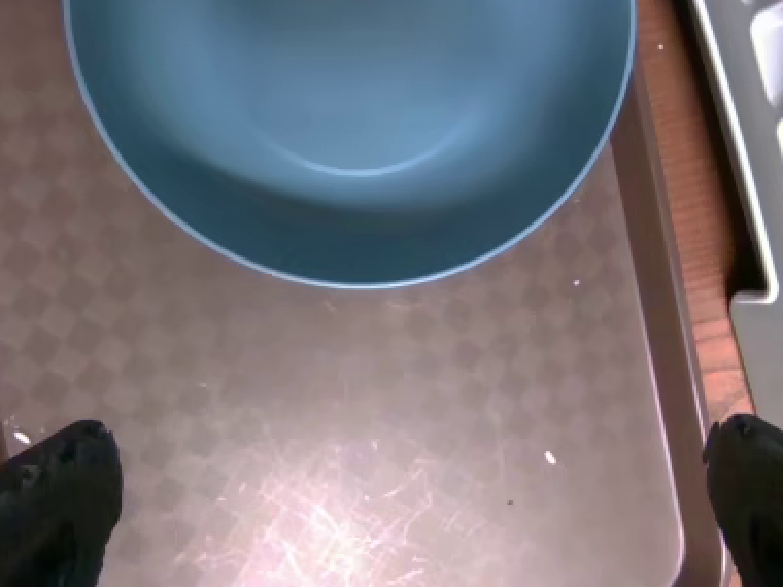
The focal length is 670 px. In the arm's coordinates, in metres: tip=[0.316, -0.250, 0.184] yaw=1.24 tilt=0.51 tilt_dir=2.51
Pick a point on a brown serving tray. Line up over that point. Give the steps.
Brown serving tray: pixel (433, 433)
Going straight down, the gripper lands at: (331, 307)
Error right in the picture ≈ 0.044 m
Error up in the picture ≈ -0.055 m
Picture right, in the arm's axes = (cos(yaw), sin(yaw)) = (cos(1.24), sin(1.24)) = (0.325, 0.946)
Picture up, in the arm's axes = (-sin(yaw), cos(yaw)) = (-0.946, 0.325)
Move = error right × picture right + error up × picture up = 0.044 × (0.325, 0.946) + (-0.055) × (-0.946, 0.325) = (0.066, 0.024) m
New position = tip + move = (0.316, -0.250) + (0.066, 0.024) = (0.382, -0.226) m
Length of the move = √(0.066² + 0.024²) = 0.070 m
Lined up before the move (within 0.02 m)? 0.070 ≥ 0.02, so no
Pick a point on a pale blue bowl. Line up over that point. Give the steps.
Pale blue bowl: pixel (351, 23)
Going straight down, the gripper lands at: (331, 307)
Error right in the picture ≈ 0.006 m
Error up in the picture ≈ 0.119 m
Picture right, in the arm's axes = (cos(yaw), sin(yaw)) = (cos(1.24), sin(1.24)) = (0.325, 0.946)
Picture up, in the arm's axes = (-sin(yaw), cos(yaw)) = (-0.946, 0.325)
Move = error right × picture right + error up × picture up = 0.006 × (0.325, 0.946) + 0.119 × (-0.946, 0.325) = (-0.111, 0.044) m
New position = tip + move = (0.316, -0.250) + (-0.111, 0.044) = (0.205, -0.206) m
Length of the move = √((-0.111)² + 0.044²) = 0.119 m
Lined up before the move (within 0.02 m)? 0.119 ≥ 0.02, so no
